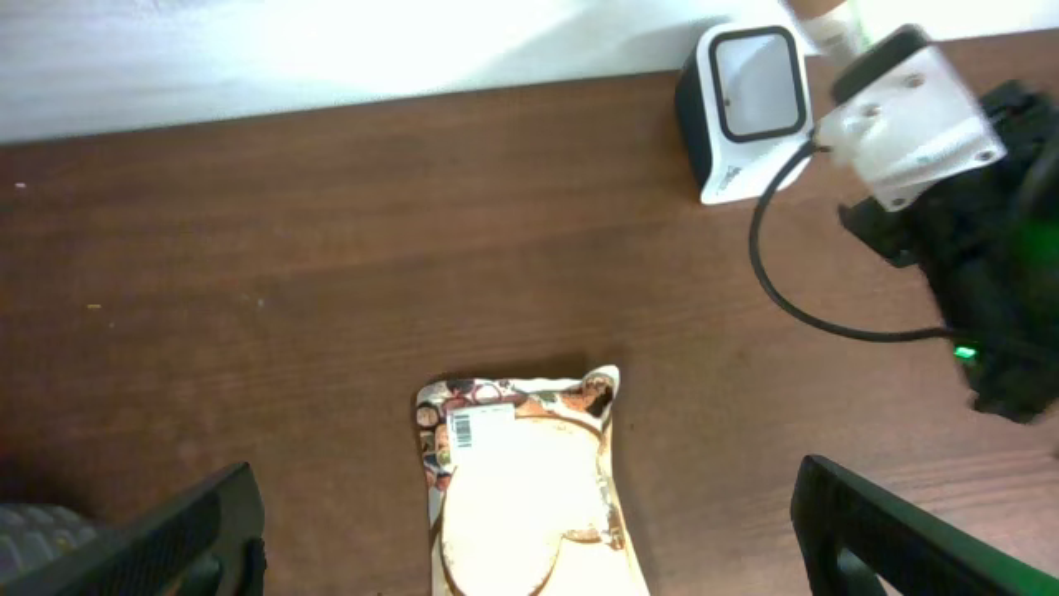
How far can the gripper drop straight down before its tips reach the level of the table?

approx. 32.3 centimeters

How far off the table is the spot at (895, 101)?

approx. 22.0 centimeters

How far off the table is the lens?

approx. 42.4 centimeters

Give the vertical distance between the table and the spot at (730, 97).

approx. 7.6 centimeters

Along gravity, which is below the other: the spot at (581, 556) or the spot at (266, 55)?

the spot at (581, 556)

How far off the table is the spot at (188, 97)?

approx. 2.9 centimeters

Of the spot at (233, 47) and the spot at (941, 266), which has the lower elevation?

the spot at (233, 47)

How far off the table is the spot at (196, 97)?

approx. 2.8 centimeters

